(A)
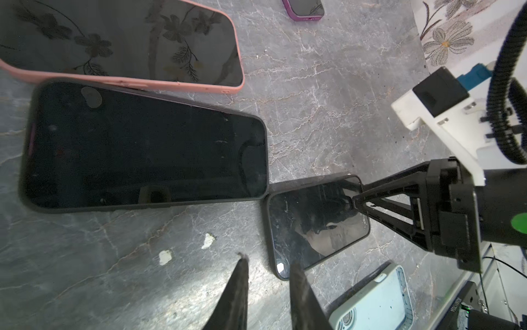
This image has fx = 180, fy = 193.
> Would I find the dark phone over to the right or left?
left
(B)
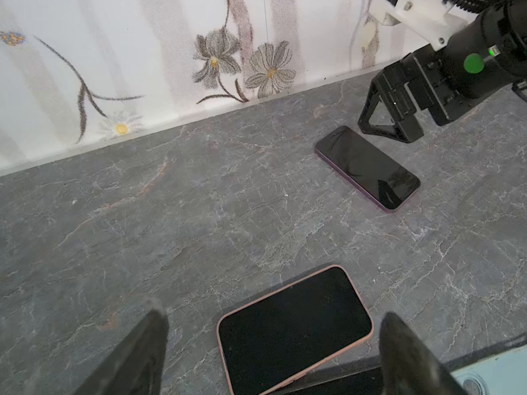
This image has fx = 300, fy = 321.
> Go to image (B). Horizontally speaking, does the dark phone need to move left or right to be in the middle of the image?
left
